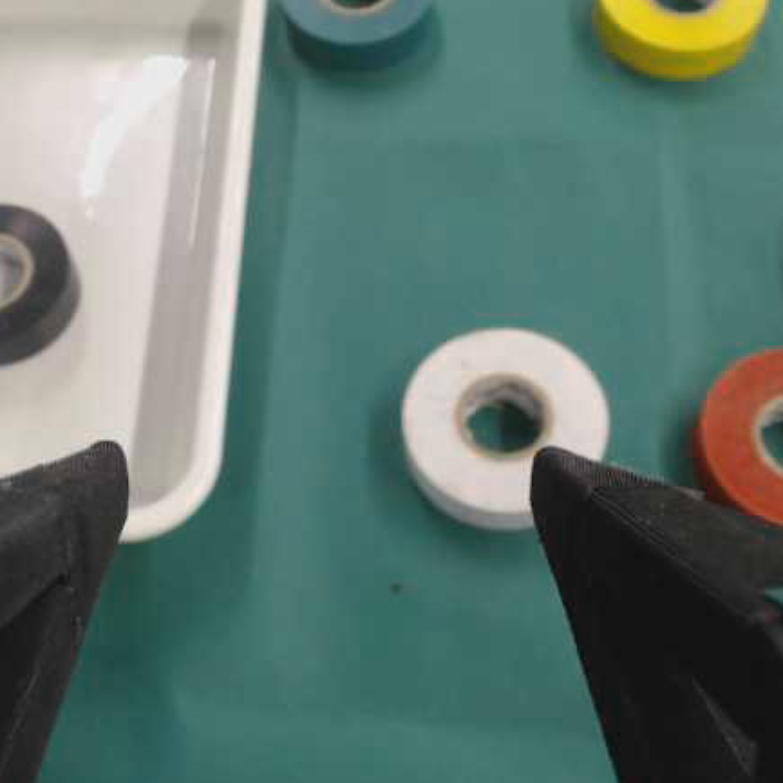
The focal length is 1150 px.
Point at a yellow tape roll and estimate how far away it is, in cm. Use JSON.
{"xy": [662, 40], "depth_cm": 50.9}
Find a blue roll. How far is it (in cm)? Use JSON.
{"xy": [357, 31], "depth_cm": 52.2}
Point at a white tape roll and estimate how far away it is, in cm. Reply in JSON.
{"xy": [498, 366], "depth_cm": 44.5}
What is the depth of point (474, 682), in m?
0.41
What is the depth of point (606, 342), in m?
0.47
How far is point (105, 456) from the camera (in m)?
0.15
